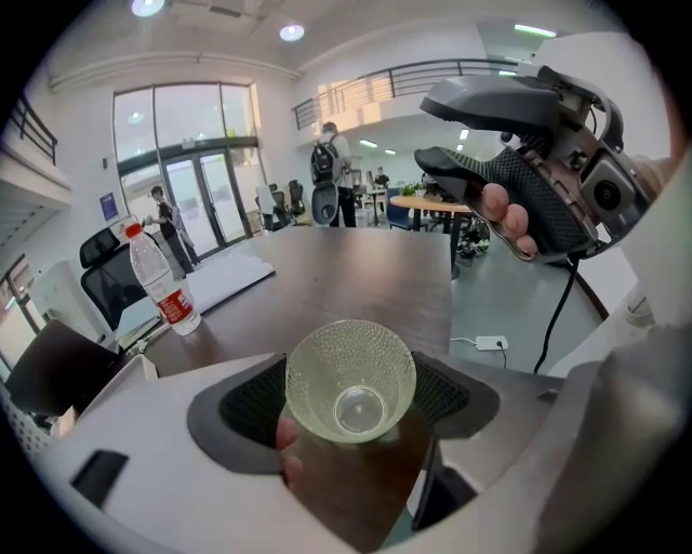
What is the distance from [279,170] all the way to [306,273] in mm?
4821

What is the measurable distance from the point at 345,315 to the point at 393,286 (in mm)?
110

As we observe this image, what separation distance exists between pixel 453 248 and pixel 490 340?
0.817 metres

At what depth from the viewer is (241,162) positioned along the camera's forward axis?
3.201 meters

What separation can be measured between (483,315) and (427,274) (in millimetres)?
1193

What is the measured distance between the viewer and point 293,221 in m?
3.530

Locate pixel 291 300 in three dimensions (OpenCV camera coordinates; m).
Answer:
(-0.109, 0.051, 0.302)

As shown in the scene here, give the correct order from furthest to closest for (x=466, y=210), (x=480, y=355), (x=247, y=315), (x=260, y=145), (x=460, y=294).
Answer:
(x=260, y=145), (x=460, y=294), (x=466, y=210), (x=480, y=355), (x=247, y=315)

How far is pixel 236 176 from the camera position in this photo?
10.511 ft

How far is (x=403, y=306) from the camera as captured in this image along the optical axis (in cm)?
25.3

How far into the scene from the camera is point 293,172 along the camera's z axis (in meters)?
4.219

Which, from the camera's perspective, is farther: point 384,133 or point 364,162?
point 364,162

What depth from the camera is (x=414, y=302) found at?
25.8cm

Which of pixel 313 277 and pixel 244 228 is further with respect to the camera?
pixel 244 228

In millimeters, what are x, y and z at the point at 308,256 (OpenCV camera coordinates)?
(-114, -49, 463)

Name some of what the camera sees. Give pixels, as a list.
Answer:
- cup (349,378)

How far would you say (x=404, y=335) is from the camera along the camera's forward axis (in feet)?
0.679

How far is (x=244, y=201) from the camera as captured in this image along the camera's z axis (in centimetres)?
356.4
